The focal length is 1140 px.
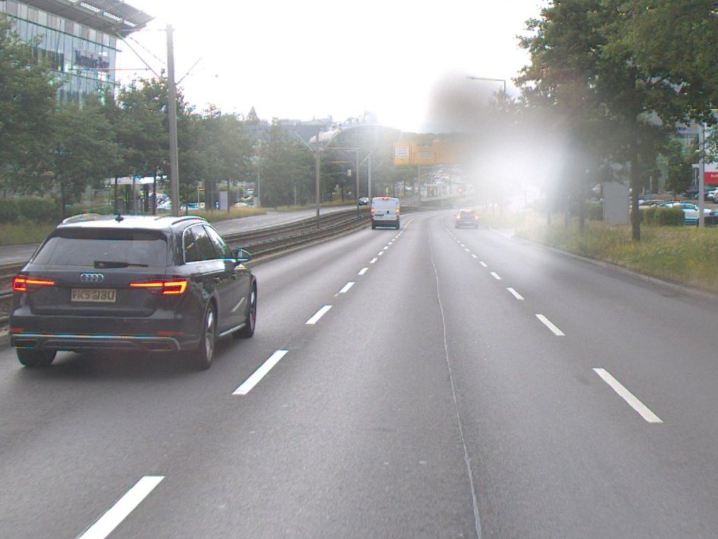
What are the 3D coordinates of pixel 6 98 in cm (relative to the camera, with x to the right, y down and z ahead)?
(-1770, -826, 5909)

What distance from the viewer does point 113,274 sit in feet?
31.5

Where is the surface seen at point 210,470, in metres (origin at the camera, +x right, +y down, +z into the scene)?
(-0.87, 1.13, 6.94)

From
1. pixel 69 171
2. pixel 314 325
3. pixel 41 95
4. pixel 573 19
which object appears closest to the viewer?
pixel 314 325

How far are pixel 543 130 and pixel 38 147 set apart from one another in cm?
2701

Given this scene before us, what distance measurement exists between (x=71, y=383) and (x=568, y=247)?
3311cm

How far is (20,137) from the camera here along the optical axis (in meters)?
59.2

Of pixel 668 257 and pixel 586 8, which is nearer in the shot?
pixel 668 257

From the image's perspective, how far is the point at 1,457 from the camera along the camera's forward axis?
24.2 feet

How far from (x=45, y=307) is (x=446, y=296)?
39.1 ft

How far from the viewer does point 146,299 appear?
9.66 metres

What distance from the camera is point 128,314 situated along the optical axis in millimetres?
9553

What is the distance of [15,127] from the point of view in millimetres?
59528

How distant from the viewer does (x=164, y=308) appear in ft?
31.5

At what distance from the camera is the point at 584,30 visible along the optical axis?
113ft

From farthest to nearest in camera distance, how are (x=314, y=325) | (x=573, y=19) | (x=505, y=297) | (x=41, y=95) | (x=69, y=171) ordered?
(x=69, y=171) > (x=41, y=95) > (x=573, y=19) > (x=505, y=297) > (x=314, y=325)

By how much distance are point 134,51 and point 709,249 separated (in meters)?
20.9

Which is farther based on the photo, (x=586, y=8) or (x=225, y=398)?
(x=586, y=8)

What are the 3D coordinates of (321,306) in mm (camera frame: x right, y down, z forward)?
(-594, 565, 18499)

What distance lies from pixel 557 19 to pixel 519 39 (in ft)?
5.38

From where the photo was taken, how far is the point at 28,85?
197ft

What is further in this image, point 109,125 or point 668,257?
point 109,125

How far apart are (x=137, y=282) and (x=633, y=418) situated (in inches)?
163
